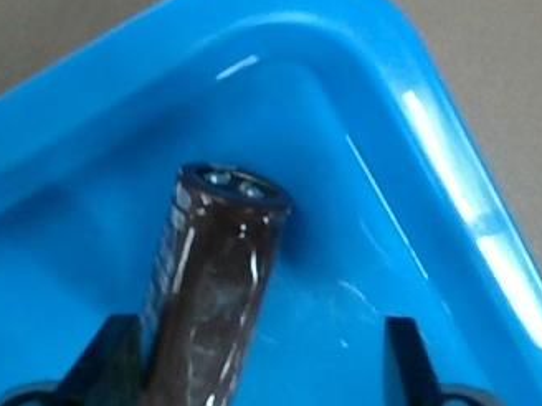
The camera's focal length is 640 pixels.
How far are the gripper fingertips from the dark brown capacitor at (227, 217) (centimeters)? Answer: Around 4.5 cm.
